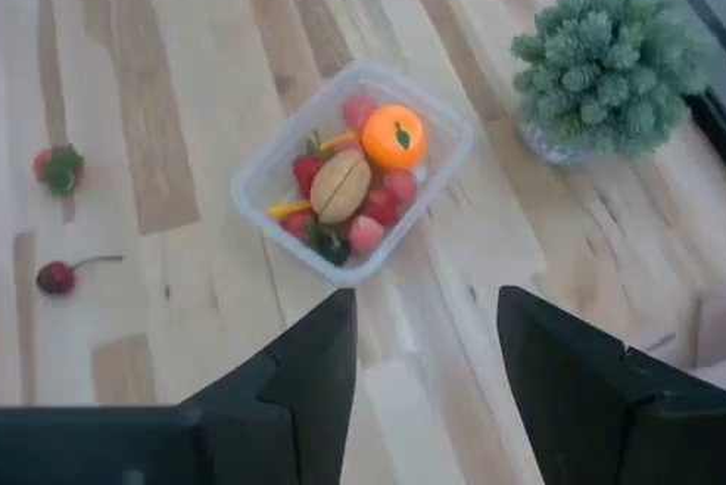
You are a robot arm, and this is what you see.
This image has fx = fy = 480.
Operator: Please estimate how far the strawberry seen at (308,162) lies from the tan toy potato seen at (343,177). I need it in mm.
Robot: The distance is about 46 mm.
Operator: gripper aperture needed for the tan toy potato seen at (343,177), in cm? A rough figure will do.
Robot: Roughly 4 cm.
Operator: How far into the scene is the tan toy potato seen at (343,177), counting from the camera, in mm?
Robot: Depth: 349 mm.
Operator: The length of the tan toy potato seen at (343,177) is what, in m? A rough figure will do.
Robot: Maybe 0.05 m.
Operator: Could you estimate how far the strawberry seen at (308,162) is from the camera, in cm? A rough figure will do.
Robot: It's 38 cm away.
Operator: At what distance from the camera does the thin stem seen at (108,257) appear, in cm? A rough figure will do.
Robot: About 36 cm from the camera.
